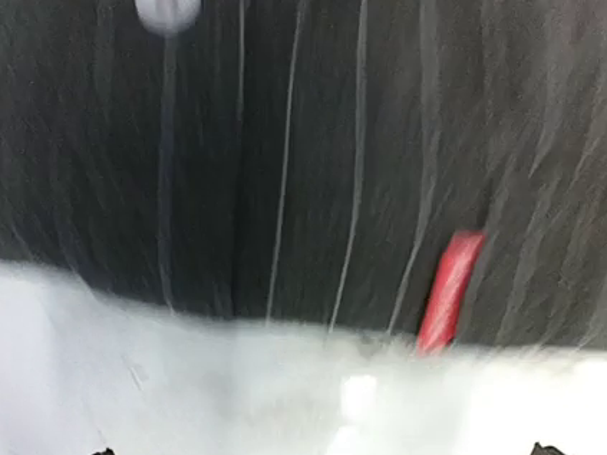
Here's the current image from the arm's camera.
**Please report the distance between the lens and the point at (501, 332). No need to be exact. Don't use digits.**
twelve centimetres

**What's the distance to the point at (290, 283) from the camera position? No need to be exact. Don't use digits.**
twelve centimetres

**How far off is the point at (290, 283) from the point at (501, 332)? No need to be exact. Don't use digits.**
six centimetres

